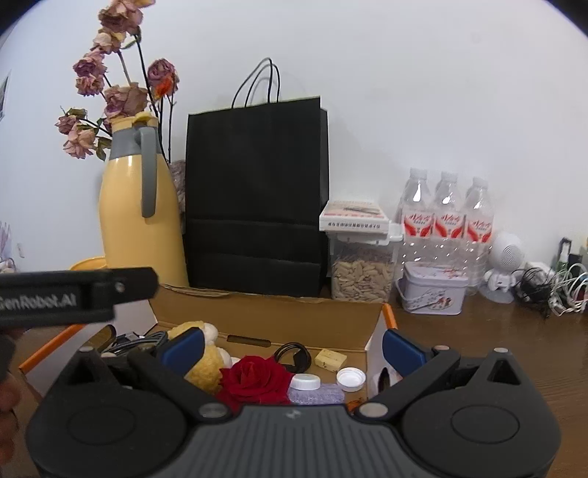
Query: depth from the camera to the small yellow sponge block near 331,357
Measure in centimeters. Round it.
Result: 29 cm, roughly.
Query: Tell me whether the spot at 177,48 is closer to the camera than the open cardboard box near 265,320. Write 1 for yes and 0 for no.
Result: 0
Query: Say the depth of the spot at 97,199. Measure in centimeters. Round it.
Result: Estimated at 66 cm.
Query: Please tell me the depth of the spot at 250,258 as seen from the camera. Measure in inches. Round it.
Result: It's 18 in away.
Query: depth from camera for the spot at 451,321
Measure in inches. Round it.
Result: It's about 15 in away.
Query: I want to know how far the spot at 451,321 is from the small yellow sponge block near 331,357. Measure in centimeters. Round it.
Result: About 22 cm apart.
